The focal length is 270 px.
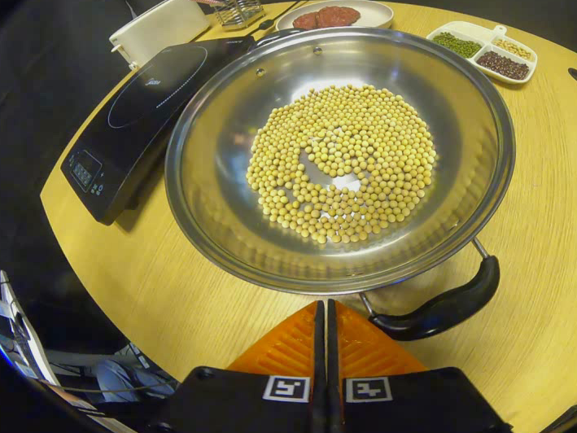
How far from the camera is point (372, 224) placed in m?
0.19

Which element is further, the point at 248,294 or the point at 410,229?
the point at 248,294

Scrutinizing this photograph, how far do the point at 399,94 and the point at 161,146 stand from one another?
10.70 inches

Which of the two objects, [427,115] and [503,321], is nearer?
[503,321]

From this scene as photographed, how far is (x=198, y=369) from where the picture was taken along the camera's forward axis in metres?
0.07

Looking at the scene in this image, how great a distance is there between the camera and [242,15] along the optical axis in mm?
396

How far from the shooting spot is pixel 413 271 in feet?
0.38

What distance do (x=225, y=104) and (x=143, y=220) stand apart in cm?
18.0

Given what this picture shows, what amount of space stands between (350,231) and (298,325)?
0.323 feet

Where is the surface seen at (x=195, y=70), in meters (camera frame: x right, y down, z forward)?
(-0.141, -0.227, 0.298)

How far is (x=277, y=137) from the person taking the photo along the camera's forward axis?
24.1cm

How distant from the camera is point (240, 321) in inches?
8.06

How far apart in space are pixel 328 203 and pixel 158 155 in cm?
21.4

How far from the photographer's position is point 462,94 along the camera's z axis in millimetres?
157

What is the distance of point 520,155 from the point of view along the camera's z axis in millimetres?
165

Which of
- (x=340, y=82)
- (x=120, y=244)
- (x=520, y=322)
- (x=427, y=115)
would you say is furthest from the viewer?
(x=120, y=244)

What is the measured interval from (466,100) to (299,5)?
0.53 meters

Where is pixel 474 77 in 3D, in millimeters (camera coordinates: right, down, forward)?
(144, -125, 138)

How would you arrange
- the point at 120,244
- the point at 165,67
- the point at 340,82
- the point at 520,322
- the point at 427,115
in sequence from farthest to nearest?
the point at 165,67 > the point at 120,244 > the point at 340,82 > the point at 427,115 > the point at 520,322

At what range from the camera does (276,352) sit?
9.6cm

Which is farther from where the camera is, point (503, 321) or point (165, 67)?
point (165, 67)

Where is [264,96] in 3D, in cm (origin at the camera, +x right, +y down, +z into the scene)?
(-2.9, -14.1, 24.5)

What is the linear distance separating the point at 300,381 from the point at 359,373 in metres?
0.02
